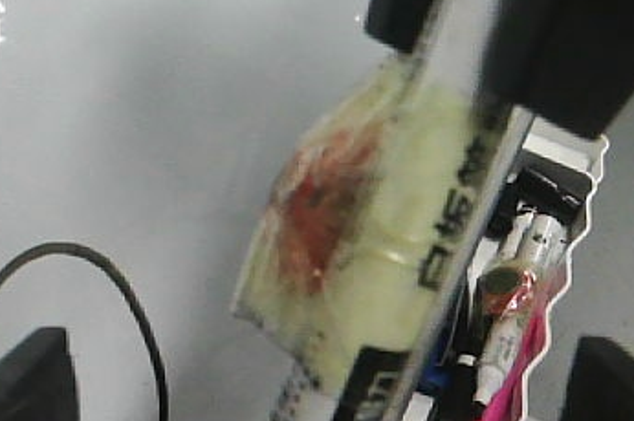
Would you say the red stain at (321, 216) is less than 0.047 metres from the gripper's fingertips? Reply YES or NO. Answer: YES
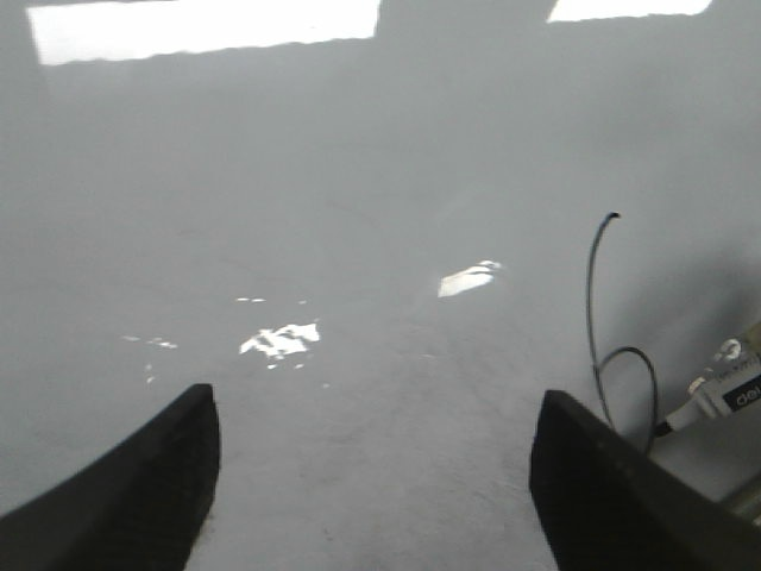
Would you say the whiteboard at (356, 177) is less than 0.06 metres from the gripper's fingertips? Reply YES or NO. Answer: NO
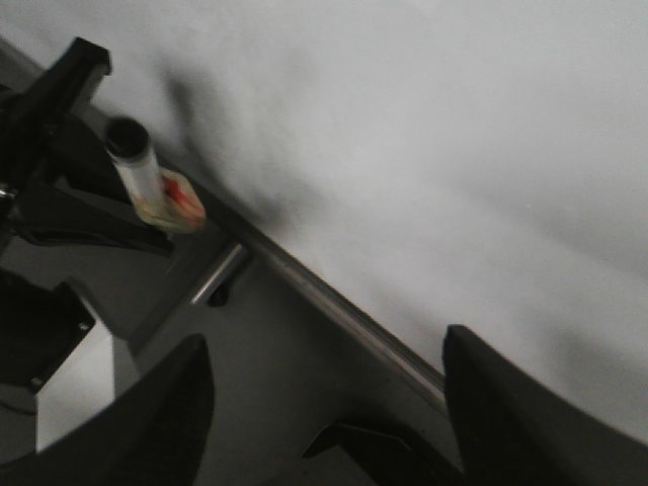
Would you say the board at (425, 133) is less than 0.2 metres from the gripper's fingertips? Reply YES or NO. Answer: YES
